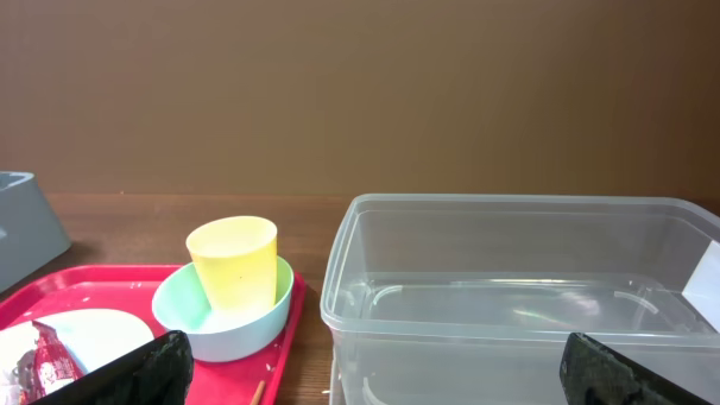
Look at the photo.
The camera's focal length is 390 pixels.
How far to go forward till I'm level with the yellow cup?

22.0 cm

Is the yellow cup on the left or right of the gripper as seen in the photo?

left

